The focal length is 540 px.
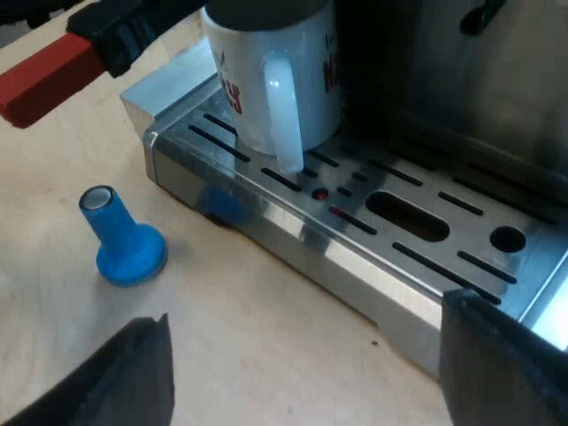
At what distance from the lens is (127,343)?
95mm

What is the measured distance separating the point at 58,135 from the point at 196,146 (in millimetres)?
200

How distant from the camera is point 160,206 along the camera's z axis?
1.450 feet

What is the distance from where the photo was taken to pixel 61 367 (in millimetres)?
361

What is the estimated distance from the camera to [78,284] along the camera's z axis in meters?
0.403

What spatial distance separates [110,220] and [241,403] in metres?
0.145

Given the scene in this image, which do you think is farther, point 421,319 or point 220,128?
point 220,128

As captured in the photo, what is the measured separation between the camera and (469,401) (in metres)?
0.099

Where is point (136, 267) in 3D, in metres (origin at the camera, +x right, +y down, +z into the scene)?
(-0.111, 0.032, 0.386)

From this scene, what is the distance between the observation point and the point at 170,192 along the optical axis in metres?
0.429

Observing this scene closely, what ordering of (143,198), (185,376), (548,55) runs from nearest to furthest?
(548,55)
(185,376)
(143,198)

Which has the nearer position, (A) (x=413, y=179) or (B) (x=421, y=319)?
(B) (x=421, y=319)

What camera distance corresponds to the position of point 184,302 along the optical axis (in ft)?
1.244

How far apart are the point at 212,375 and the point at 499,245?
0.622ft

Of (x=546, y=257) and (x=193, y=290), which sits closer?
(x=546, y=257)

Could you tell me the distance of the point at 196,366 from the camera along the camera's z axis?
34.7 centimetres

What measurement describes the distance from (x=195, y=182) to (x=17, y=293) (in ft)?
0.519

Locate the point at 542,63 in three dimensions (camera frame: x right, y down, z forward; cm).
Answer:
(13.0, -8.3, 28.5)

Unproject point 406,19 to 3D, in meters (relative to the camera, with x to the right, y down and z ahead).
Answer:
(0.068, -0.122, 0.326)

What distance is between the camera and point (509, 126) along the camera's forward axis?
32.8cm

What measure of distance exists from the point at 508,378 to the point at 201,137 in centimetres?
34.5

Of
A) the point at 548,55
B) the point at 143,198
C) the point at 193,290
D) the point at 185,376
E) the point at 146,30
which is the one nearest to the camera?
the point at 146,30

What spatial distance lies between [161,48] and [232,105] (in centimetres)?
27.3
